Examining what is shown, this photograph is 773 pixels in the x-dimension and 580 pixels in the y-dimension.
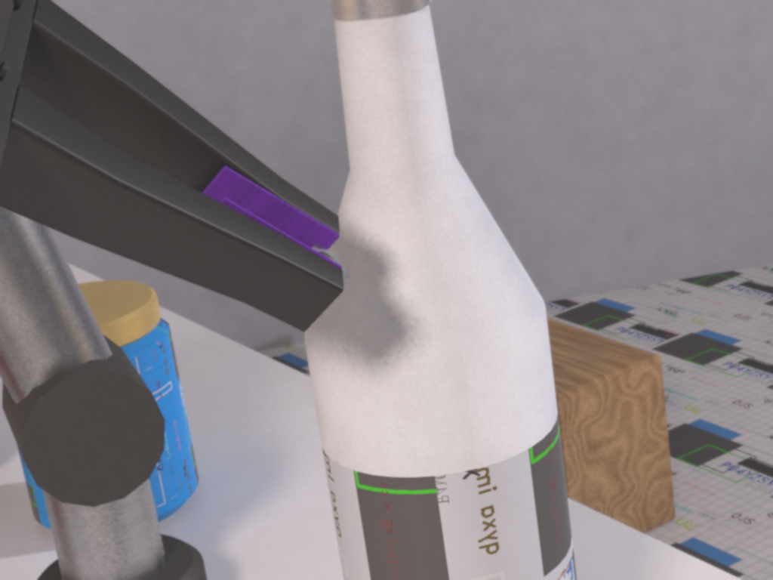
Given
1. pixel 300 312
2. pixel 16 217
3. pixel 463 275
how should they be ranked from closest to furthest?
pixel 300 312, pixel 463 275, pixel 16 217

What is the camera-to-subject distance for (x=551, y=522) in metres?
0.52

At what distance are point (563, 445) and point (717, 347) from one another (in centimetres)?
86.1

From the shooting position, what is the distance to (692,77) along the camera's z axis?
333.6cm

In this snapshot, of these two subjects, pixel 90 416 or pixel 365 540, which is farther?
pixel 90 416

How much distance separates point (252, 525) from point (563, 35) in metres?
2.57

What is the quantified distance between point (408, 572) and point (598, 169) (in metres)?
2.92

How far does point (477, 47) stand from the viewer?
10.721ft

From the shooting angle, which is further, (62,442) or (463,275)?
(62,442)

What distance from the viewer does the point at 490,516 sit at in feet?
1.64

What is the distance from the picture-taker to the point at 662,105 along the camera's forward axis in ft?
10.98

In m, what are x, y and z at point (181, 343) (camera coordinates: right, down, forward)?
(-0.135, 0.036, 1.088)

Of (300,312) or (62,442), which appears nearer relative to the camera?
(300,312)

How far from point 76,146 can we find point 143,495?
345 millimetres

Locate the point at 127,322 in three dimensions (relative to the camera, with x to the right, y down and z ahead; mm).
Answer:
(-126, 16, 804)

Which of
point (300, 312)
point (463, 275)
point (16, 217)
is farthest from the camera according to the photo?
point (16, 217)

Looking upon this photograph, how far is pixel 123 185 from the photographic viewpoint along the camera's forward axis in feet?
1.24

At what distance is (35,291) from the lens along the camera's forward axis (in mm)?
651

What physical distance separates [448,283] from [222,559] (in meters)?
0.34

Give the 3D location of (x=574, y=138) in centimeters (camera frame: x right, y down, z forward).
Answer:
(38.0, -30.6, 334.7)

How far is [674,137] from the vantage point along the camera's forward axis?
3371 mm

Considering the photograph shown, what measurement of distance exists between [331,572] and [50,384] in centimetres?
17.7

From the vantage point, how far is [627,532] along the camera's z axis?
0.76m
